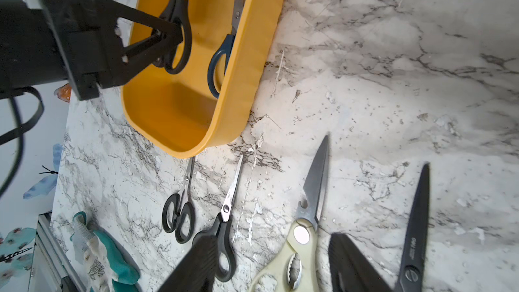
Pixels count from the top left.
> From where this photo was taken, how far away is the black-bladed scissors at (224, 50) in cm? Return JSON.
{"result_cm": 24.2}
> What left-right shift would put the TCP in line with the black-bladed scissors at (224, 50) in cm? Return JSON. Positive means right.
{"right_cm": -4.8}
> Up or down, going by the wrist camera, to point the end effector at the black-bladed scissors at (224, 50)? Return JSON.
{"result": "up"}
